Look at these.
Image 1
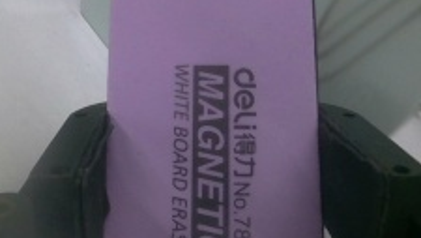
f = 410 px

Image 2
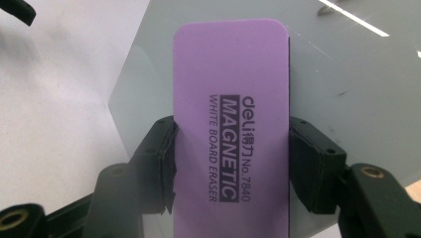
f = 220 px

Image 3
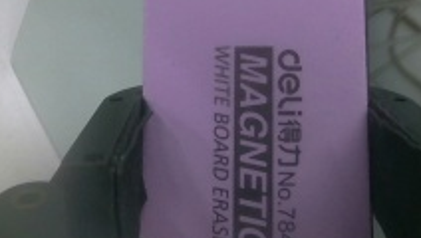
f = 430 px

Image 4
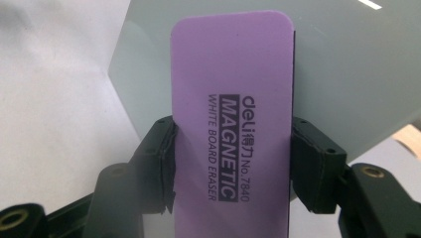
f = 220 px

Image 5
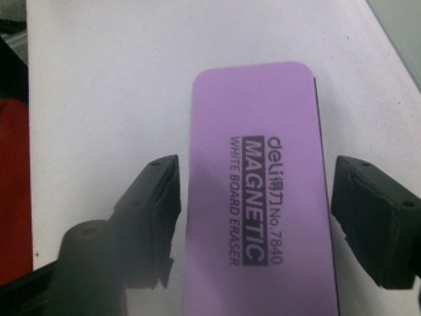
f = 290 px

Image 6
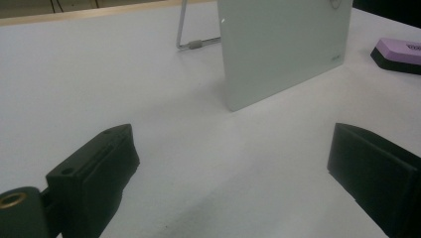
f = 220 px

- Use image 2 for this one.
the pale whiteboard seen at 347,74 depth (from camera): 4.0 inches
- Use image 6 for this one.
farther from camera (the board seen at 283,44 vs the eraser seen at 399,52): The eraser
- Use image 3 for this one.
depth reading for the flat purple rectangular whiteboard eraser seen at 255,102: 3.3 inches
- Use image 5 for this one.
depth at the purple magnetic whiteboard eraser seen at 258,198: 3.3 inches
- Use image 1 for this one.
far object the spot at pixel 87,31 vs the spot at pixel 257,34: The spot at pixel 87,31
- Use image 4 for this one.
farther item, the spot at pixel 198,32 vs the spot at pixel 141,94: The spot at pixel 141,94
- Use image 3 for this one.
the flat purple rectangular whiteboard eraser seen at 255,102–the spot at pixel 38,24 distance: 7.5 inches
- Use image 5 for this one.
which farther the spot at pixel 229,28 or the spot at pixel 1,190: The spot at pixel 1,190
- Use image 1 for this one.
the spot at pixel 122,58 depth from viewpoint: 3.4 inches
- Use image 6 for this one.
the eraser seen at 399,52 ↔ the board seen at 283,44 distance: 7.8 inches
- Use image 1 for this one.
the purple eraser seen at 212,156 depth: 3.3 inches
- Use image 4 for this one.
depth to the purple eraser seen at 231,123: 3.3 inches
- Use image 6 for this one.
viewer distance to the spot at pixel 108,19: 14.2 inches
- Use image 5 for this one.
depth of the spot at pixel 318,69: 5.6 inches
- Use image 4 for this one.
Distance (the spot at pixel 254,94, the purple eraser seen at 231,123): 0.6 inches
